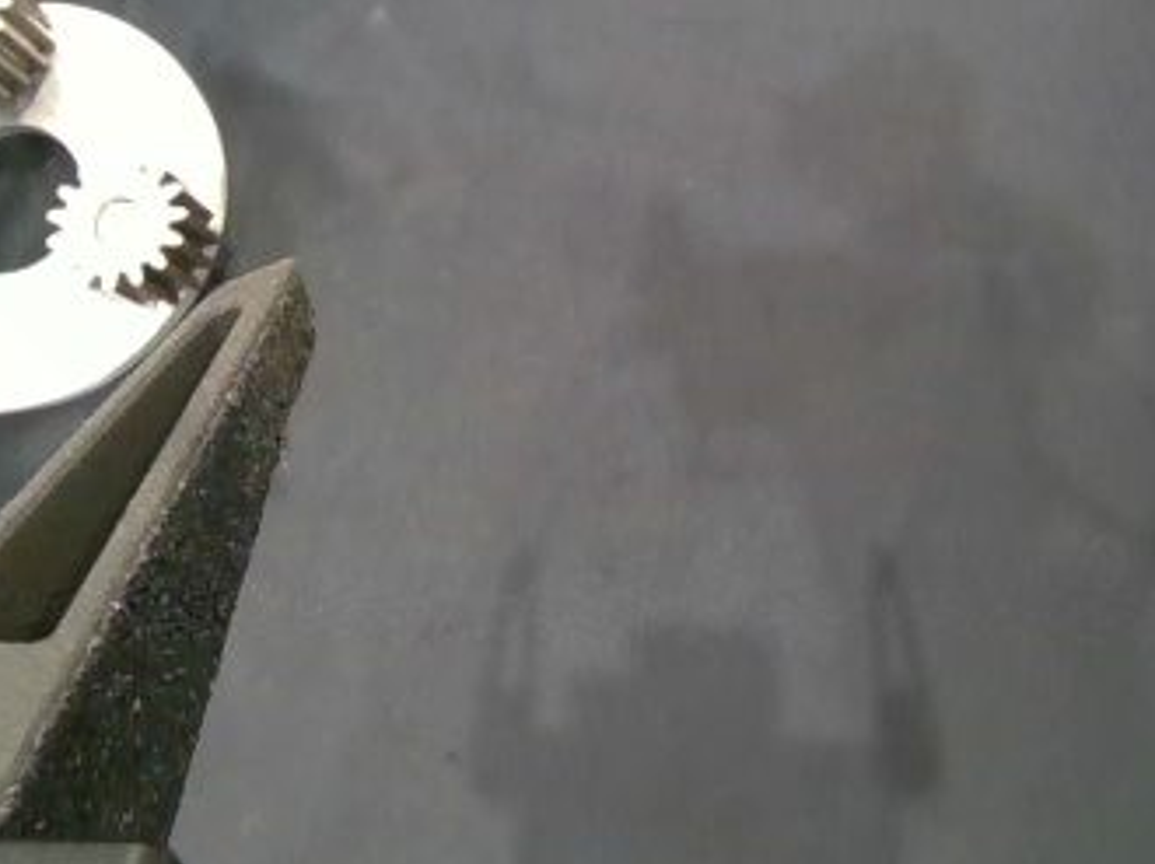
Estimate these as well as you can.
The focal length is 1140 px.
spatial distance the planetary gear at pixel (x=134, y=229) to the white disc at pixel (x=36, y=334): 6 cm
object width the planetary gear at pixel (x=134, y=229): 5 cm
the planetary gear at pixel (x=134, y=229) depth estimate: 33 cm
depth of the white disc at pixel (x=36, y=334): 35 cm
